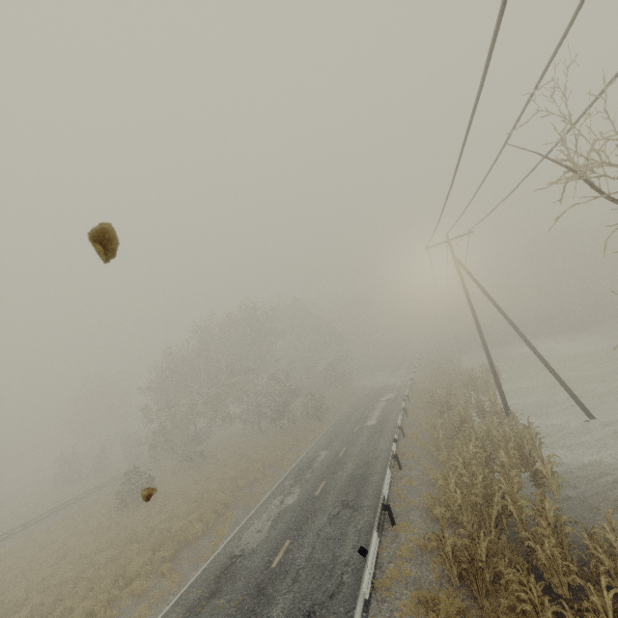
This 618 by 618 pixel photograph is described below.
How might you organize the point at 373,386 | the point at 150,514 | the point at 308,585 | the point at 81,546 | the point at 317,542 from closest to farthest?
1. the point at 308,585
2. the point at 317,542
3. the point at 81,546
4. the point at 150,514
5. the point at 373,386

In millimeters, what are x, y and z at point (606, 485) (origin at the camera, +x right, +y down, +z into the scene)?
(11049, 6536, 11461)

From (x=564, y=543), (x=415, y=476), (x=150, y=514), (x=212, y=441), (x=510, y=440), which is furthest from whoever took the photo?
(x=212, y=441)

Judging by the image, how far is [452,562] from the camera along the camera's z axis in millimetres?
8523

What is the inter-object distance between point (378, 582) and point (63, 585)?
1522 cm

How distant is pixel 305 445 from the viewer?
2688cm

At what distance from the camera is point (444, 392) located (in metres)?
26.6

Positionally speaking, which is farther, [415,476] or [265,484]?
[265,484]

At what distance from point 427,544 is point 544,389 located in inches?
812

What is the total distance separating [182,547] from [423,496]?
39.5 ft

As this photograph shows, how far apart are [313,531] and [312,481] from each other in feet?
17.1

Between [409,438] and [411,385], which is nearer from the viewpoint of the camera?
[409,438]

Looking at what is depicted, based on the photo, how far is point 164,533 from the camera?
16969mm

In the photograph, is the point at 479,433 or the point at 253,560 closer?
the point at 253,560

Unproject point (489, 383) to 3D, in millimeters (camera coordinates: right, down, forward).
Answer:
(15627, 6494, 26812)

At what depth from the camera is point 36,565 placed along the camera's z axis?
694 inches

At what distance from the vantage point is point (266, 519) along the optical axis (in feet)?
50.3

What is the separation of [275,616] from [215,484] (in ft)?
49.8

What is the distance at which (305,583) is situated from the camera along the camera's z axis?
10156 mm
